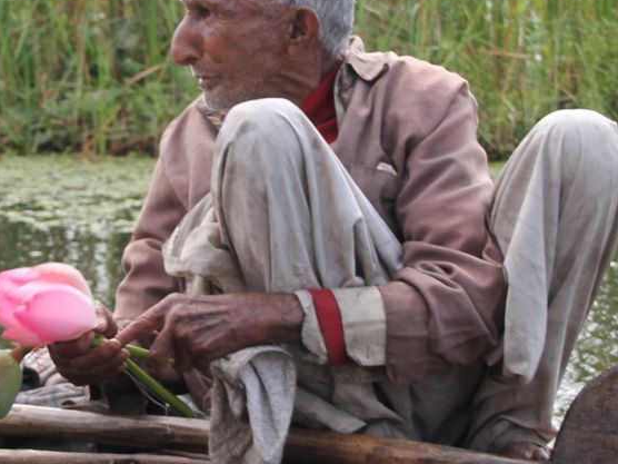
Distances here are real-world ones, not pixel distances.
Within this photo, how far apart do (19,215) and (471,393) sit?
611 centimetres

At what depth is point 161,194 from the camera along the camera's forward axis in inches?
223

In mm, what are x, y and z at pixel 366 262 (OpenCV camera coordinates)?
(89, 47, 4970)

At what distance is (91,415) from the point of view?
5253 millimetres

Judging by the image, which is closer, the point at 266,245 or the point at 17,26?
the point at 266,245

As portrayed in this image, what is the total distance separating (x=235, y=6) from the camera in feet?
17.4

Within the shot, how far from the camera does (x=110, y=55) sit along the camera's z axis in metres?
12.9

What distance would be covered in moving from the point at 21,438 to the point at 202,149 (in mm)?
608

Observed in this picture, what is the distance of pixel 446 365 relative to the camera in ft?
16.7

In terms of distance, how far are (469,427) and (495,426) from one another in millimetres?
156

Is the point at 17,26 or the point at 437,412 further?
the point at 17,26

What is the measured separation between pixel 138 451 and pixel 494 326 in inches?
31.8

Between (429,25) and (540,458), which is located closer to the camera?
(540,458)

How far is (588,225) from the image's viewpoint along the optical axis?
16.0 feet

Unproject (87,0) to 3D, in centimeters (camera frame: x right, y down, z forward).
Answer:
(-90, -93, 1287)

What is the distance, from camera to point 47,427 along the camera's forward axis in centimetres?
528

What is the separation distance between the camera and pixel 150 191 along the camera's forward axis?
5.76m

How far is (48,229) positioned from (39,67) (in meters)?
2.03

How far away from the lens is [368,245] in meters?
4.94

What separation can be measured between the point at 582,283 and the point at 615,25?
23.7 ft

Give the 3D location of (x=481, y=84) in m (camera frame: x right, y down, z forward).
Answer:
(0.66, -0.57, 12.26)
